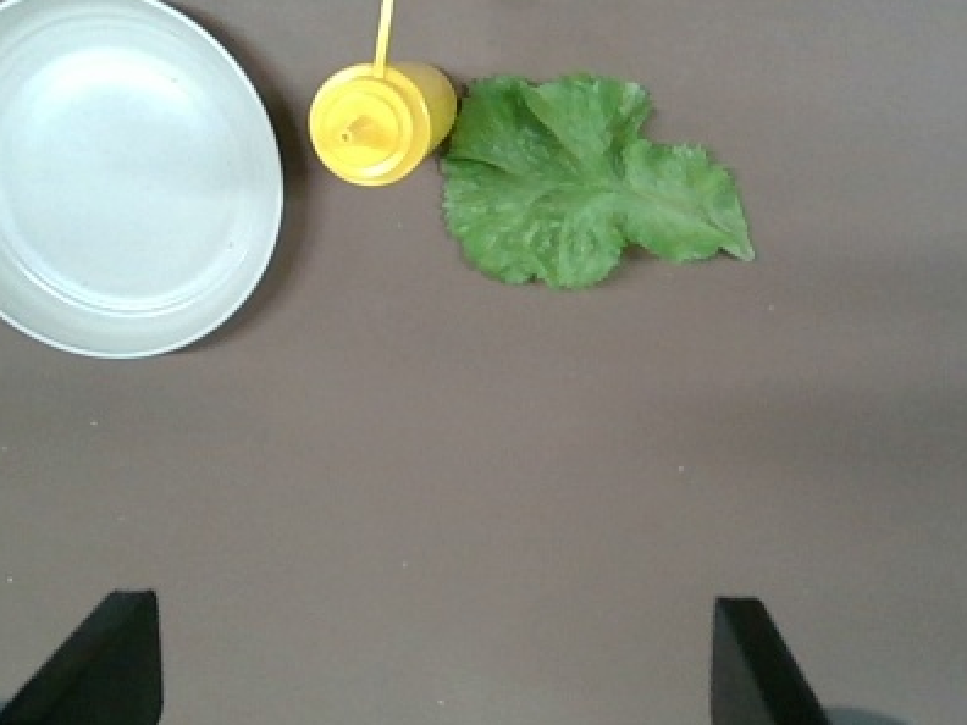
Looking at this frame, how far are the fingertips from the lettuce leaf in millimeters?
353 mm
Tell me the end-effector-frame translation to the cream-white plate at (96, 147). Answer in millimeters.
209 mm to the left, then 88 mm up, then 363 mm forward
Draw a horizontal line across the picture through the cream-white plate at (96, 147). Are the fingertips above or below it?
below
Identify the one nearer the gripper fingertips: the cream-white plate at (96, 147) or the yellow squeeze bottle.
the yellow squeeze bottle
